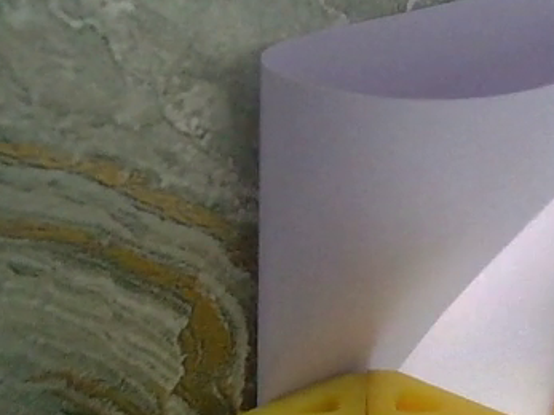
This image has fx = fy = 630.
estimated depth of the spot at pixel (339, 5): 7 centimeters
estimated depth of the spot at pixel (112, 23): 6 centimeters
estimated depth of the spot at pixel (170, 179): 7 centimeters
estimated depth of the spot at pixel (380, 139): 8 centimeters
